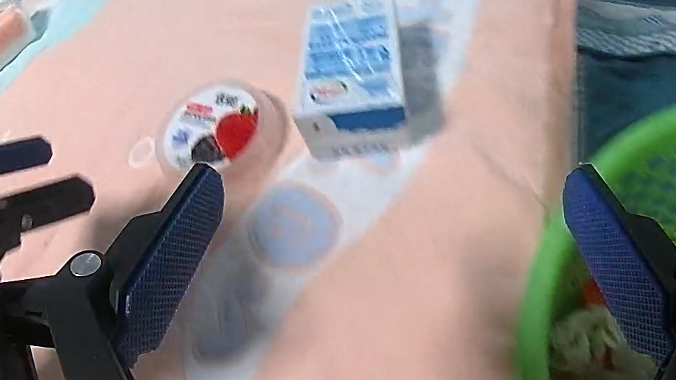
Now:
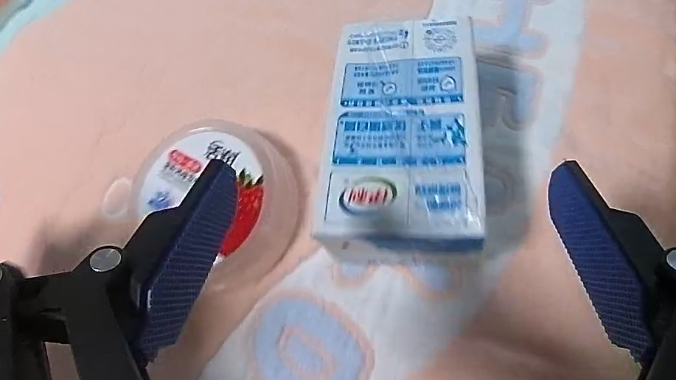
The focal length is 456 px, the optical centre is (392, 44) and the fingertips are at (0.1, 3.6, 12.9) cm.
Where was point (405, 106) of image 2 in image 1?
[350, 43]
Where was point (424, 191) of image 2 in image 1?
[365, 86]
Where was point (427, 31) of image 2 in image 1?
[364, 3]
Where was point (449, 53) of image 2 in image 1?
[378, 13]
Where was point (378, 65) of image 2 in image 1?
[332, 24]
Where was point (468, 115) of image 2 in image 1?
[391, 43]
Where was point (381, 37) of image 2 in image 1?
[334, 10]
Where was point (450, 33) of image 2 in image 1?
[379, 2]
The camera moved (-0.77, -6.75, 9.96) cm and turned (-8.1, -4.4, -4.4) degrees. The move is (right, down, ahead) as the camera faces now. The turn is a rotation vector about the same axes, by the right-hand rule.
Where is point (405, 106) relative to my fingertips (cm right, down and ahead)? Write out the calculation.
Same point in image 1: (350, 43)
Lens distortion: small
Corrected for the turn = (350, 43) rotated by (8.1, 4.4, 4.4) degrees = (388, -24)
Shift in y = -24 - 106 = -130 px
Pixels from centre = -24 - 44 = -68 px
Depth = (focal length * move down - pixels from centre * move ahead) / shift = (456 * (-6.75) - (-68) * 9.96) / (-130) = (-3078 - (-677.28)) / (-130) = -2400.72 / (-130) = 18.5 cm
Right of the camera = (x - centre x) * depth / focal length = (405 - 392) * 18.5 / 456 = 0.5 cm
Down from the camera = (y - centre y) * depth / focal length = (106 - 44) * 18.5 / 456 = 2.5 cm
Offset = (right, down, depth) - fingertips = (0.5, 2.5, 18.5) - (0.1, 3.6, 12.9) = (0.4, -1.1, 5.6) cm
Is that point where the fingertips would close? no
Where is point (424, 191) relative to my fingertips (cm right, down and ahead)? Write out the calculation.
Same point in image 1: (365, 86)
Lens distortion: small
Corrected for the turn = (365, 86) rotated by (8.1, 4.4, 4.4) degrees = (399, 21)
Shift in y = 21 - 191 = -170 px
Pixels from centre = 21 - 44 = -23 px
Depth = (focal length * move down - pixels from centre * move ahead) / shift = (456 * (-6.75) - (-23) * 9.96) / (-170) = (-3078 - (-229.08)) / (-170) = -2848.92 / (-170) = 16.8 cm
Right of the camera ≈ 1.3 cm
Down from the camera ≈ 5.6 cm
Offset = (right, down, depth) - fingertips = (1.3, 5.6, 16.8) - (0.1, 3.6, 12.9) = (1.2, 2.0, 3.9) cm
Is that point where the fingertips would close? no
